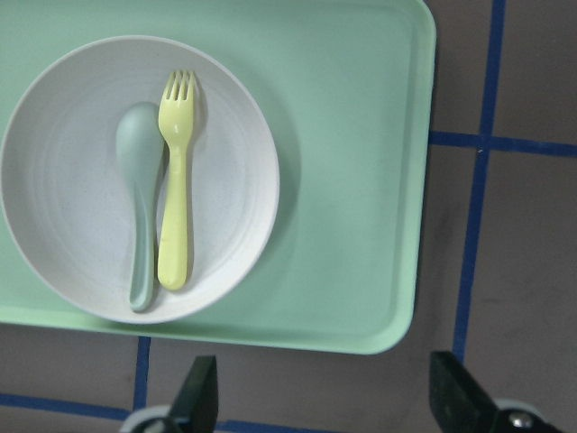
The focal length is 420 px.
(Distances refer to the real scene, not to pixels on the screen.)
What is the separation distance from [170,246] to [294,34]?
0.590ft

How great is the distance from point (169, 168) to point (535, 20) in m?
0.29

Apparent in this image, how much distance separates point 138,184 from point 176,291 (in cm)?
8.3

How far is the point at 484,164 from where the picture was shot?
312mm

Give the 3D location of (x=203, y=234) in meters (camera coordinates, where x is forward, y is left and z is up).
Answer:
(0.311, 0.064, -0.013)

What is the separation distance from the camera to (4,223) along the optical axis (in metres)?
0.32

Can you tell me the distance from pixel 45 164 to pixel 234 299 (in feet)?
0.57

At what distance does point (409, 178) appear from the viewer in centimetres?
30.8

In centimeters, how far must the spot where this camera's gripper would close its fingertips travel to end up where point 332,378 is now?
17.9

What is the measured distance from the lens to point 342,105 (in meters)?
0.31

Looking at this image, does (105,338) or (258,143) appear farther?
(105,338)

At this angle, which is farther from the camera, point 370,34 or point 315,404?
point 315,404

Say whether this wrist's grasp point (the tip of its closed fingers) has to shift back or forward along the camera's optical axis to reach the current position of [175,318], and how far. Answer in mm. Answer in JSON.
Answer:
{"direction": "forward", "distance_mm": 135}

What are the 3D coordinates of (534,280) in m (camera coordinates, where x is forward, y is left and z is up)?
(0.318, -0.186, -0.048)

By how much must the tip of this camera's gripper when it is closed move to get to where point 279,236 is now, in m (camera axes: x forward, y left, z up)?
(0.157, 0.020, 0.043)

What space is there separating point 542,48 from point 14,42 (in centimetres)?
39.2

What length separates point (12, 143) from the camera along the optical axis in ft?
0.96

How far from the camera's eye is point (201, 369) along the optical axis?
137 millimetres

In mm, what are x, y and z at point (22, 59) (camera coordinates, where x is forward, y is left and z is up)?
(313, 202, 119)

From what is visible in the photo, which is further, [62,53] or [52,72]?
[62,53]

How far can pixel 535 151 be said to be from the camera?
1.015ft

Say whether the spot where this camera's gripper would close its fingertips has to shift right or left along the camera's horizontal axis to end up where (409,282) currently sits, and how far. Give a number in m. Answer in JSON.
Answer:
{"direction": "right", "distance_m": 0.076}

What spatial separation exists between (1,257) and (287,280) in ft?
0.73

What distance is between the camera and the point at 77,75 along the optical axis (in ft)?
0.97

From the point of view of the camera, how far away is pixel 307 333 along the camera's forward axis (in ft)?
1.05
